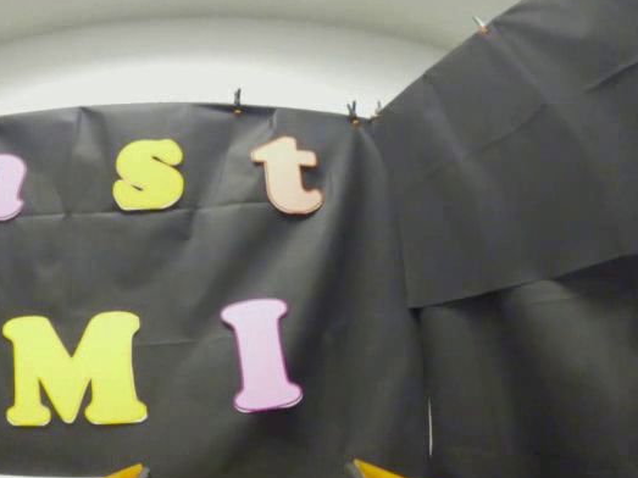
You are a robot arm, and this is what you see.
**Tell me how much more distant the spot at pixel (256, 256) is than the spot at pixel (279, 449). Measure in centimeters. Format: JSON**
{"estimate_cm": 18.6}

